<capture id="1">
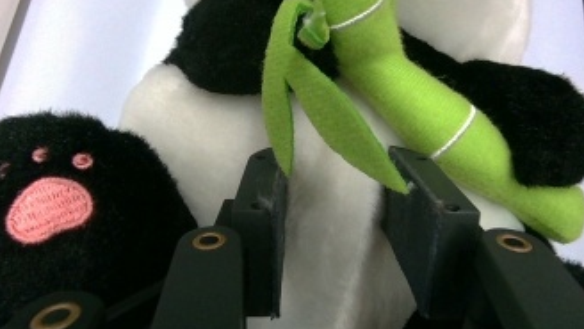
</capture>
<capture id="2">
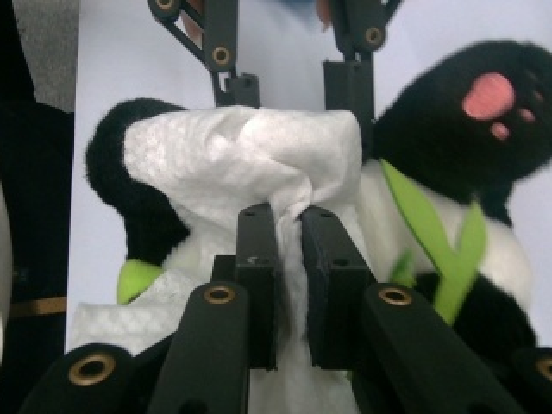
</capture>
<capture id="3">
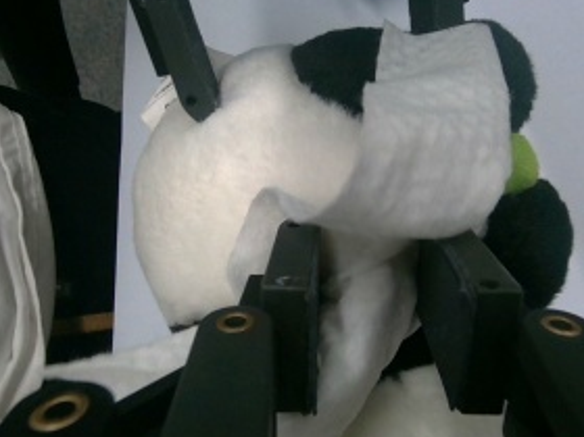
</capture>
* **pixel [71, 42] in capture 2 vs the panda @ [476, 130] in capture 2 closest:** The panda @ [476, 130] in capture 2
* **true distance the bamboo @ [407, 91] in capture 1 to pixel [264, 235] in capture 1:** 4 cm
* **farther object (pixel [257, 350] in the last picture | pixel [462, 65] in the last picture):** Pixel [462, 65] in the last picture
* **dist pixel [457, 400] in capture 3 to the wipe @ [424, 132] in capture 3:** 5 cm
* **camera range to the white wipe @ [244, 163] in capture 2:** 9 cm
